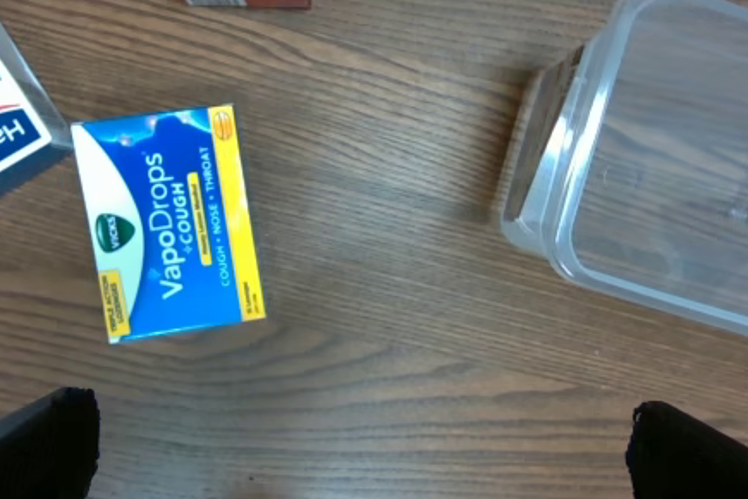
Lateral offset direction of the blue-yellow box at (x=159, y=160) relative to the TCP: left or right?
Left
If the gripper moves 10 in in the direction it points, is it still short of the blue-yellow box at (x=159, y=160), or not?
No
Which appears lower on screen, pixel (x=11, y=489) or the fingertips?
Pixel (x=11, y=489)
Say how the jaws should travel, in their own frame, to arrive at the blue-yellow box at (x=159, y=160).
Left by 4.0 in; down by 0.9 in; forward by 7.6 in
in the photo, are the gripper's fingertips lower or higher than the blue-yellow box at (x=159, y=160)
Lower
